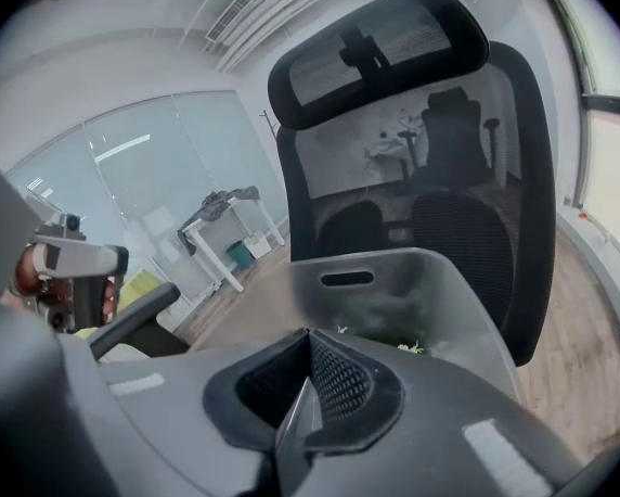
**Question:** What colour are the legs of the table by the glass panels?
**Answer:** They're white.

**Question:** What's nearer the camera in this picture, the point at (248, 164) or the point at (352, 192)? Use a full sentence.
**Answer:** Comparing the point at (248, 164) with the point at (352, 192), the nearer to the camera is the point at (352, 192).

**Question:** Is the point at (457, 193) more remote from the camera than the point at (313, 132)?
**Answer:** no

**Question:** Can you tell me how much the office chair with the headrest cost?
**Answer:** No, I can't tell what the chair cost from what I see.

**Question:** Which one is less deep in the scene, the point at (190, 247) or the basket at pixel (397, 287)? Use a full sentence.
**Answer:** For the point at (190, 247) versus the basket at pixel (397, 287), closer to the camera is the basket at pixel (397, 287).

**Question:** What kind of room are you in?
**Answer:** I'm in what looks like an office, with a wood-look floor and frosted glass panels along one side.

